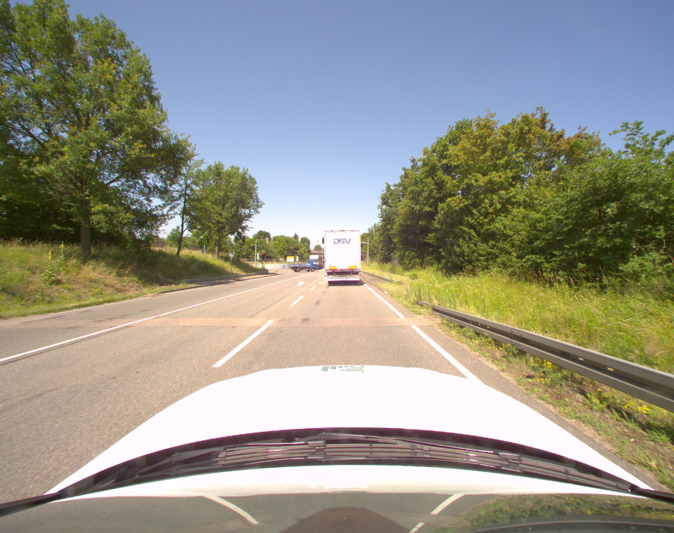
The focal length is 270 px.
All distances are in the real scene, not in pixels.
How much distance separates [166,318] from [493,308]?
10274mm

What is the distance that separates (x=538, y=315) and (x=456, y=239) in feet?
34.9

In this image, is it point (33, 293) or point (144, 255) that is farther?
point (144, 255)

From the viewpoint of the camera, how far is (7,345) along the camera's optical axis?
5.27 meters

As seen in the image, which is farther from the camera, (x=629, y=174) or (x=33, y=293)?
(x=33, y=293)

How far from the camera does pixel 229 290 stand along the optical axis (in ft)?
55.3

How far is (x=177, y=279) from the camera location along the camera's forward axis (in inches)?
745

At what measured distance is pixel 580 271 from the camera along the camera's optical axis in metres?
8.27

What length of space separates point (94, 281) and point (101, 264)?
8.97 feet

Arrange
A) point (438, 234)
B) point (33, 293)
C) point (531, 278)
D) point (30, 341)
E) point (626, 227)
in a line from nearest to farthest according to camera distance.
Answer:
1. point (30, 341)
2. point (626, 227)
3. point (531, 278)
4. point (33, 293)
5. point (438, 234)

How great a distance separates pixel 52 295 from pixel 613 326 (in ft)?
64.8

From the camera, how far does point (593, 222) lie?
8.98 m

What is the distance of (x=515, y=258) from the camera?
11.1 meters

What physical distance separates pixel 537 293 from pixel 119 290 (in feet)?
66.9

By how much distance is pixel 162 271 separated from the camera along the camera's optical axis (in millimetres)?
21421

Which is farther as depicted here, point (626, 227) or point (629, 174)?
point (626, 227)

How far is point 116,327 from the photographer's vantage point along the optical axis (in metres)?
6.76

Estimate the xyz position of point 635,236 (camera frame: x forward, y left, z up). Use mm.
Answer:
(6854, -7680, 776)

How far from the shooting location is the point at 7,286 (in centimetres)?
1106

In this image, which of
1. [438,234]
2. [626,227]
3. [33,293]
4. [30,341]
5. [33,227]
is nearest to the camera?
[30,341]

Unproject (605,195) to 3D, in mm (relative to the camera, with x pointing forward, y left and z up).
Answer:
(7225, -7288, 1903)

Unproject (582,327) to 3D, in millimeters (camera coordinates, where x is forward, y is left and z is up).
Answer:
(5774, -5275, -1296)

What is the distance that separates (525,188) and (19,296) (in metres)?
21.3
